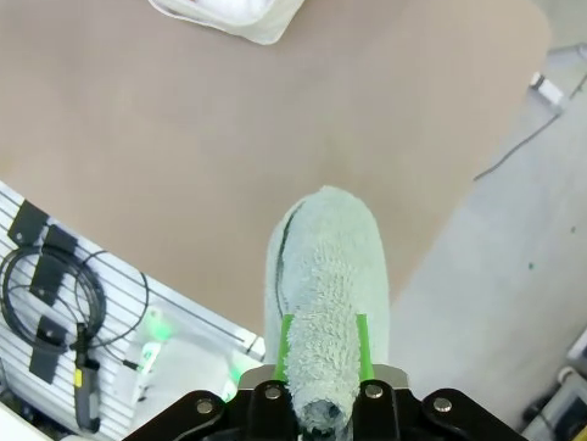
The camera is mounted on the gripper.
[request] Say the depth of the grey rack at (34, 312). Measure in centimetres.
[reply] Roughly 75.7 cm
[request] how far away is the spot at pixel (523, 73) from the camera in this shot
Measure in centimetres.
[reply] Roughly 51.0 cm
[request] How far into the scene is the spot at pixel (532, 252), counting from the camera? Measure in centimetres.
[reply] Roughly 150.5 cm
